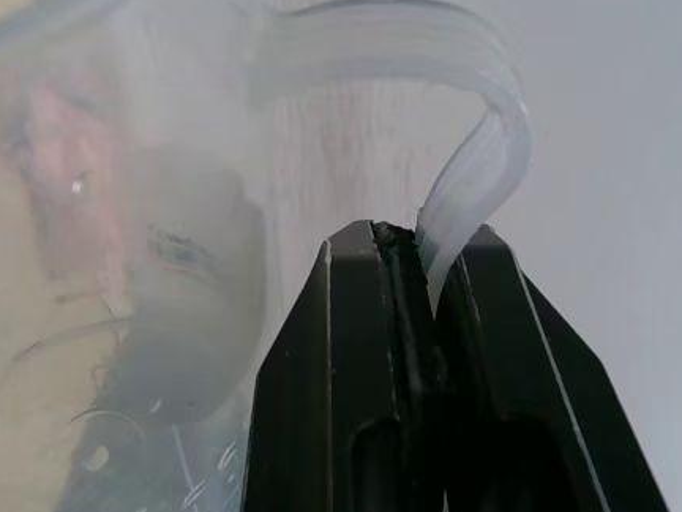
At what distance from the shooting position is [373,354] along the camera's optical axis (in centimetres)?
6.2

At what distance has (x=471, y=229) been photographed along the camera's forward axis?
0.073 metres

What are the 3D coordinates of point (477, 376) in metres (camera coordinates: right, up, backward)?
(0.013, -0.012, -0.060)

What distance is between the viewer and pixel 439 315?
70mm

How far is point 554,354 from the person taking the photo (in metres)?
0.064

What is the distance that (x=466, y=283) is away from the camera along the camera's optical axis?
0.067 m

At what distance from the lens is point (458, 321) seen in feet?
0.213

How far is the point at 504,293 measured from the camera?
6.7 centimetres

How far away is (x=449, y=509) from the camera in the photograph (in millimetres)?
68

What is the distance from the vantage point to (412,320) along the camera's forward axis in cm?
6.8
